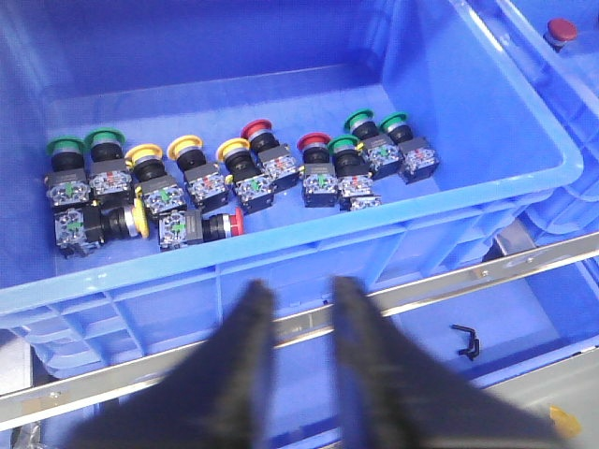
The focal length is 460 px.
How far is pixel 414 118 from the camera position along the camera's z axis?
1.750 ft

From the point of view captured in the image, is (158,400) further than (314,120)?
No

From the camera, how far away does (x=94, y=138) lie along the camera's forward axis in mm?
457

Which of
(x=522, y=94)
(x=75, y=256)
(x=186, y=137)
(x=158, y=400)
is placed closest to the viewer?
(x=158, y=400)

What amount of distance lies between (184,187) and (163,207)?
43mm

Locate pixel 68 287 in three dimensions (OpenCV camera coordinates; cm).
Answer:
(-12.4, 4.4, 24.9)

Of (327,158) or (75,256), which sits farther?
(327,158)

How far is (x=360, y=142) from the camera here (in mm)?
505

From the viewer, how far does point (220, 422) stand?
65 millimetres

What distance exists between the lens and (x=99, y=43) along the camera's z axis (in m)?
0.471

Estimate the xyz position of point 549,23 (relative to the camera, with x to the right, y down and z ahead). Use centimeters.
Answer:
(32.0, -23.2, 59.7)

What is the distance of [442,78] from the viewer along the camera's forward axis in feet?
1.538

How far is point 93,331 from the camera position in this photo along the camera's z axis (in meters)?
0.307

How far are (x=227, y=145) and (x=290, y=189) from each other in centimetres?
8.1

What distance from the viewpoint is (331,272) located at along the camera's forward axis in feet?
1.211

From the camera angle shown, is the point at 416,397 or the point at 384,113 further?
the point at 384,113

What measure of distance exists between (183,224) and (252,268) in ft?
0.457

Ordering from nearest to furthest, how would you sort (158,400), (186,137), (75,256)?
(158,400), (75,256), (186,137)

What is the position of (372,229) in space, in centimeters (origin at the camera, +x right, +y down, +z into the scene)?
(4.9, 1.6, 31.2)

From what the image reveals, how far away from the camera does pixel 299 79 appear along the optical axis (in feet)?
1.911

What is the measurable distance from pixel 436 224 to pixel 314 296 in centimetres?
13.0

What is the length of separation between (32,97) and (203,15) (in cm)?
18.9

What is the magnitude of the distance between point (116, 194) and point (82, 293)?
0.199 metres
